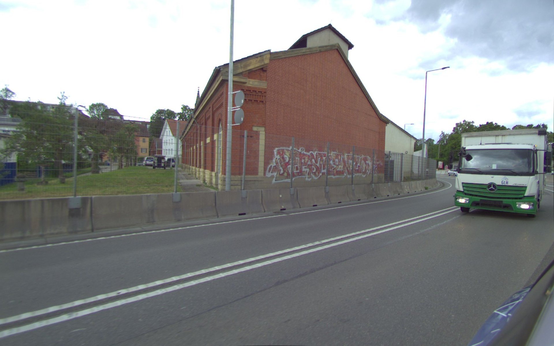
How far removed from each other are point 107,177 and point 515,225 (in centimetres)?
2022

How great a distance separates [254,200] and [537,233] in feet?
26.3

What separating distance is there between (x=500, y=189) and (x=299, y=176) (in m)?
7.06

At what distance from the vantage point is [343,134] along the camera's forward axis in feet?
60.2

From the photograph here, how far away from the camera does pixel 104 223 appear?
7213 mm

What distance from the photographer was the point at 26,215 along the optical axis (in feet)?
20.7

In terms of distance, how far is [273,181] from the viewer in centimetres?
1317

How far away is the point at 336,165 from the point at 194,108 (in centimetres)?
1090

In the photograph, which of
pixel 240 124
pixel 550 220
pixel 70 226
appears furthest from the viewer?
pixel 240 124

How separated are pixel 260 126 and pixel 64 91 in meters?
12.0

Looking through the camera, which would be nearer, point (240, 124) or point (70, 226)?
point (70, 226)

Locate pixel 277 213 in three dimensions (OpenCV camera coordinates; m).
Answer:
(0.15, 1.52, 10.35)

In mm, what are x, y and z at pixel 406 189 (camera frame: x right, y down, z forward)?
(9880, 1435, 21152)

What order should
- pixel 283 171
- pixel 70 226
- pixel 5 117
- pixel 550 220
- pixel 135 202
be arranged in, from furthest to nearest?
pixel 283 171
pixel 550 220
pixel 135 202
pixel 70 226
pixel 5 117

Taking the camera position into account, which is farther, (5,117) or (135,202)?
(135,202)

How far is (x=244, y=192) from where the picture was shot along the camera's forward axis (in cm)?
1029

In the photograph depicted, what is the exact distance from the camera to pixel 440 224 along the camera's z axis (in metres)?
8.29

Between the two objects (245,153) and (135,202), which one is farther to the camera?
(245,153)

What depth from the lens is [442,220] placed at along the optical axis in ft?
29.5

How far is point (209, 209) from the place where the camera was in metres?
9.26

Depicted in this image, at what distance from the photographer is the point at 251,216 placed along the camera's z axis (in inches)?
382

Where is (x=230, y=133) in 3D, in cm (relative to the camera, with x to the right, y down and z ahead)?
(-178, -145, 1199)

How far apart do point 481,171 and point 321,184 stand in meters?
7.86
